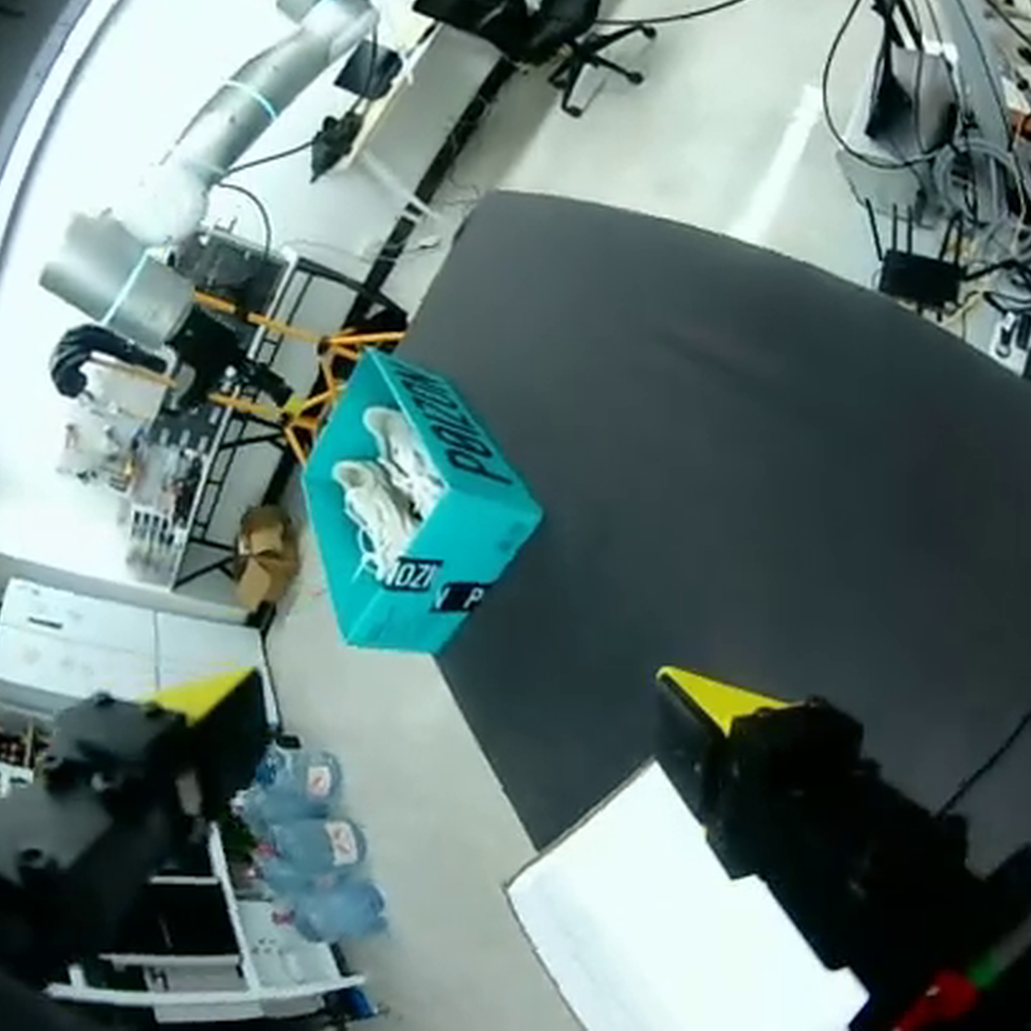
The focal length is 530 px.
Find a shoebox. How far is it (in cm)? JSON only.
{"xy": [464, 548], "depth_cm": 65.6}
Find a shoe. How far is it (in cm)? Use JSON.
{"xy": [401, 454], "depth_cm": 80.8}
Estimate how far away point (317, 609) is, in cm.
292.4
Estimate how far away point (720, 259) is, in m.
0.531
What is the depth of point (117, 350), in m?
2.314
